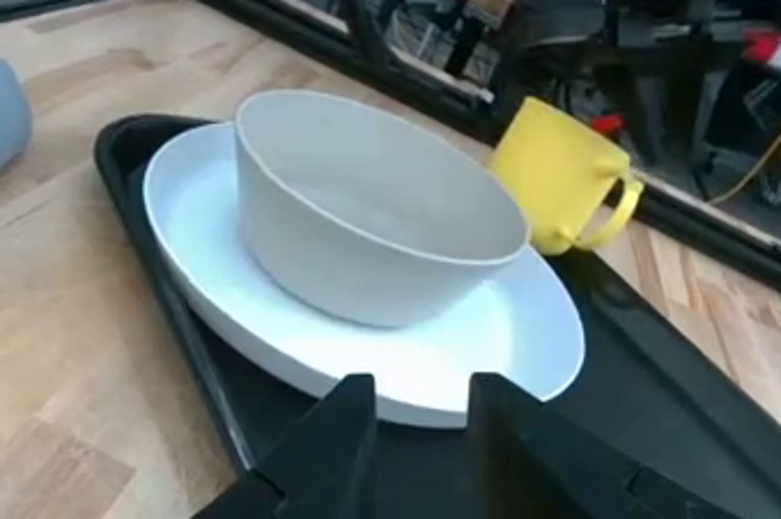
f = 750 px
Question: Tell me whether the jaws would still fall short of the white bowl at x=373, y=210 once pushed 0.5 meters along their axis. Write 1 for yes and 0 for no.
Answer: 0

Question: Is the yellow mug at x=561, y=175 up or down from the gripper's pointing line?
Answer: The gripper should go down.

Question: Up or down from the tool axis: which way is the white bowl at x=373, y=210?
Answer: It's down.

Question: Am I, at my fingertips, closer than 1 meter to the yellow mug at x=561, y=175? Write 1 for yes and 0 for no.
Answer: 1

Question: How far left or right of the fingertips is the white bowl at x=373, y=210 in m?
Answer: Maybe 0.008 meters to the left.

